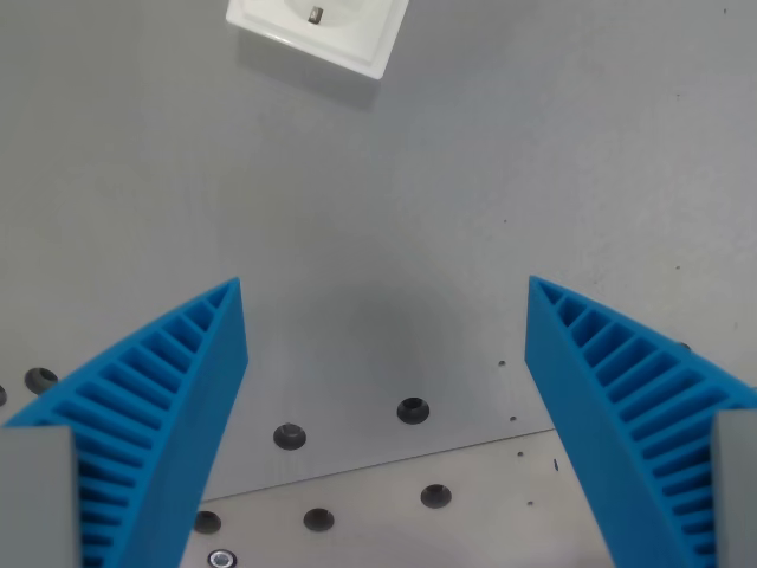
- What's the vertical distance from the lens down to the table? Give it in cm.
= 32.6
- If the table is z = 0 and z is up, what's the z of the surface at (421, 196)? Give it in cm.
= 0.0
